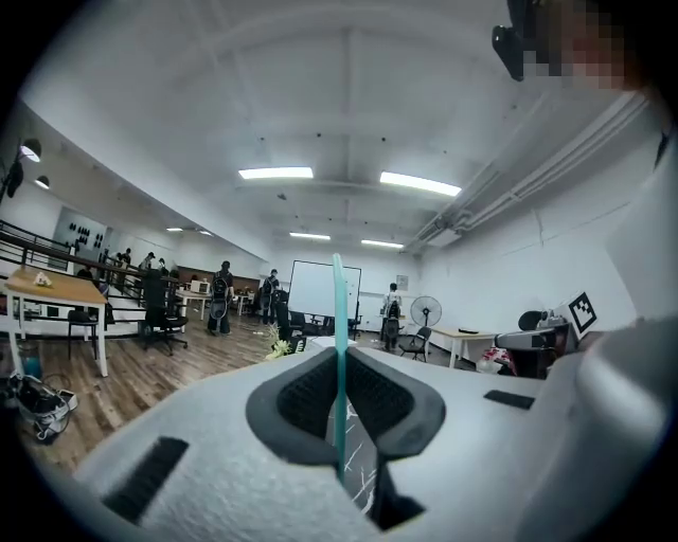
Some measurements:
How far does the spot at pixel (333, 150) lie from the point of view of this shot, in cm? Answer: roughly 244.8 centimetres
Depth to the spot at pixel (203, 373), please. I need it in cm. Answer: roughly 137.6 centimetres
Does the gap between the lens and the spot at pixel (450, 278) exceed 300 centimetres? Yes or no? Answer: yes
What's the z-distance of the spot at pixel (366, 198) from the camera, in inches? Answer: roughly 132.0 inches
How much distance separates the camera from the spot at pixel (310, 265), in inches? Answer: roughly 107.7 inches
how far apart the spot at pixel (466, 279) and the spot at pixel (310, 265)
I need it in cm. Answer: roughly 344.2 centimetres
